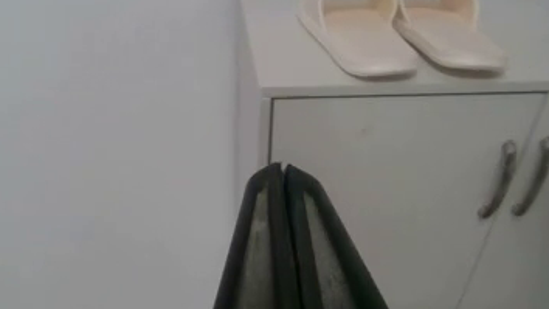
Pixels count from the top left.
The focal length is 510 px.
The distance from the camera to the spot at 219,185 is 29.7 inches.
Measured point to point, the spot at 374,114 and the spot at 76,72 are 15.7 inches apart.
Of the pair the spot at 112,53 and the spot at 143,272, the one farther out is the spot at 143,272.
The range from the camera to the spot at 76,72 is 24.9 inches.
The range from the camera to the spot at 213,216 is 30.8 inches.
